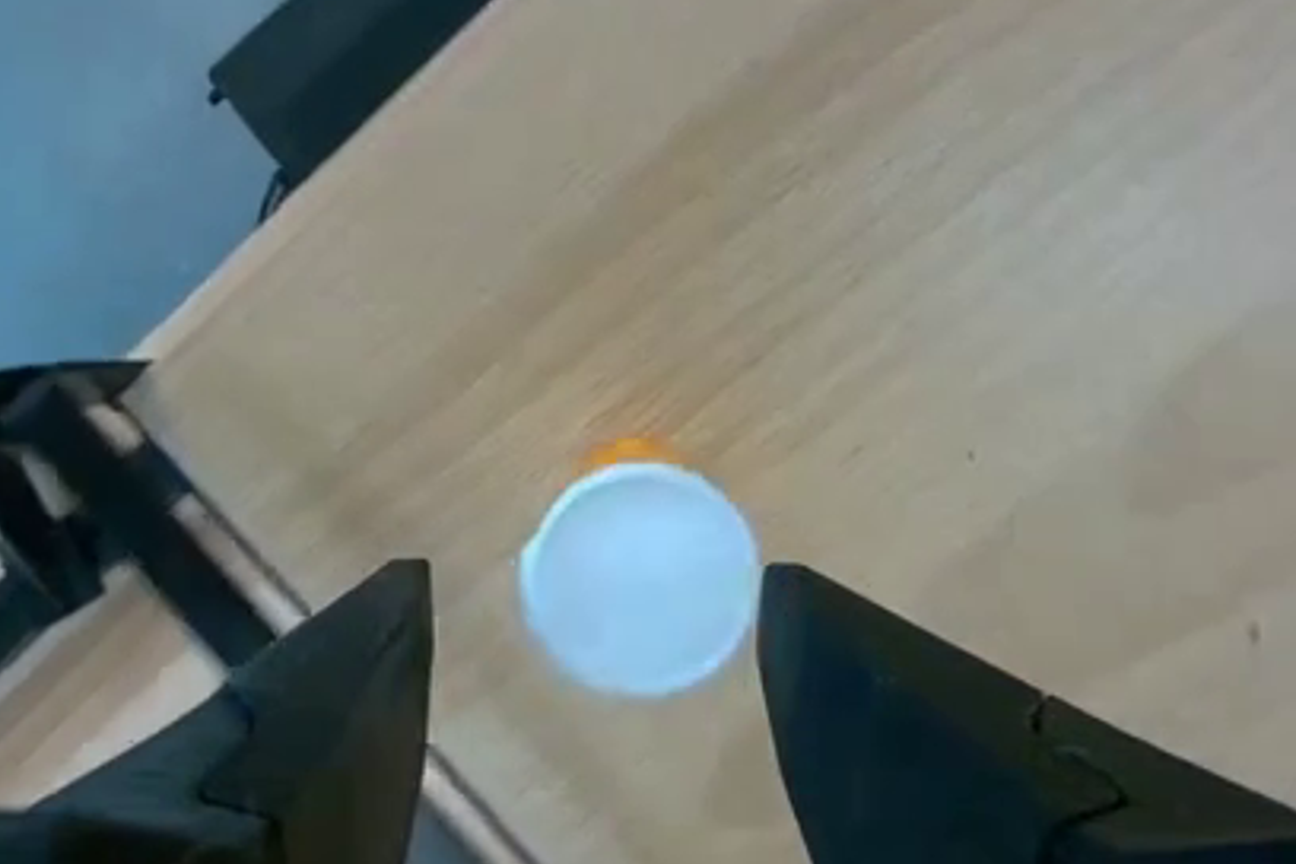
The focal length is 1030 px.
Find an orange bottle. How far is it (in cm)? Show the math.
Position in the image: (633, 582)
Opposite edges: (547, 509), (735, 650)
Size in pixels = √((735 - 547)² + (650 - 509)²) = 235 px
Actual size ≈ 2.7 cm
Distance from the camera = focal length · actual size / size in pixels = 1030 · 2.7 / 235 = 11.8 cm
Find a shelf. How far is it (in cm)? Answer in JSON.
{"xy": [1024, 236], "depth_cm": 16.7}
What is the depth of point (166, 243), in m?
0.94
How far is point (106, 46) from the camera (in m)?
0.93
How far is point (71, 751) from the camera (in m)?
0.35
